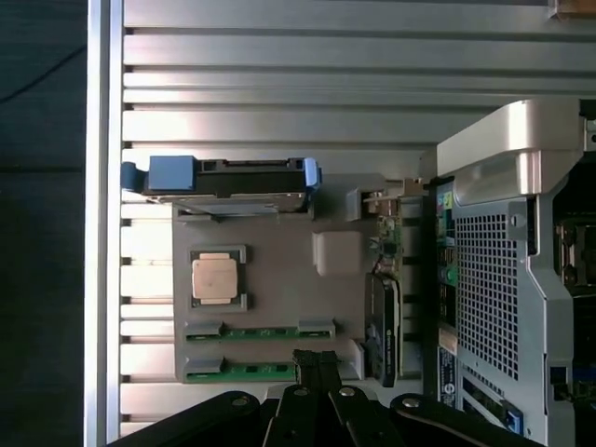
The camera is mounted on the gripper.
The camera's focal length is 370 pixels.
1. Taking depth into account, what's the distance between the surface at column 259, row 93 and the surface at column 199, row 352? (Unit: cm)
27.3
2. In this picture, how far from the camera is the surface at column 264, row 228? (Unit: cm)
37.1
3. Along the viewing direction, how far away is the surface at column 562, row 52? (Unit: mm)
392
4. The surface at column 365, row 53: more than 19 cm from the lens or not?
yep
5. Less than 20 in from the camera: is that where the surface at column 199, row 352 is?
yep
